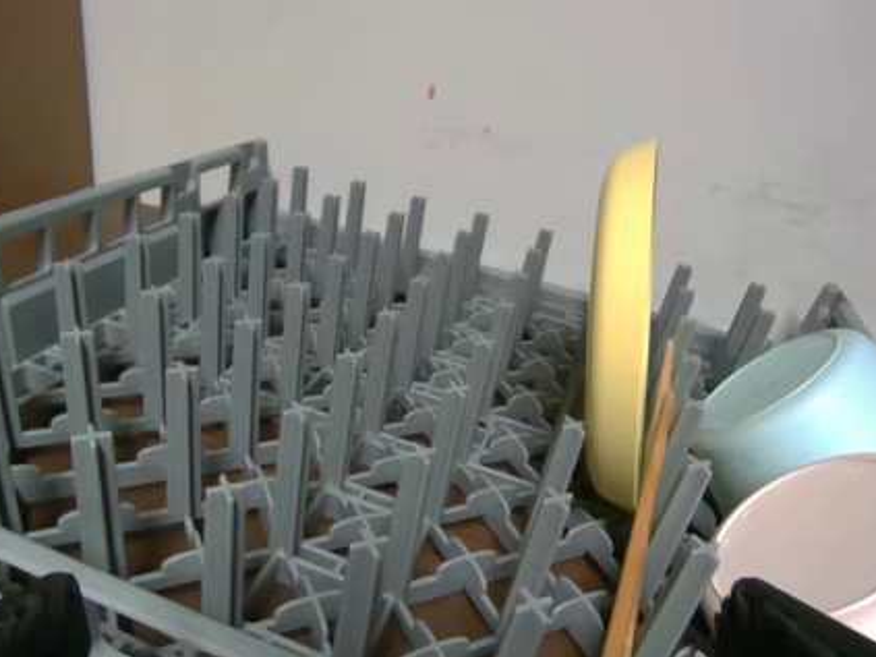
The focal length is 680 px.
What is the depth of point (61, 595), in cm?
8.9
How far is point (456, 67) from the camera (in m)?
0.545
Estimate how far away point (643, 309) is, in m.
0.252
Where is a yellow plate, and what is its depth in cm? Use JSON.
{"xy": [622, 251], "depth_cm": 25.8}
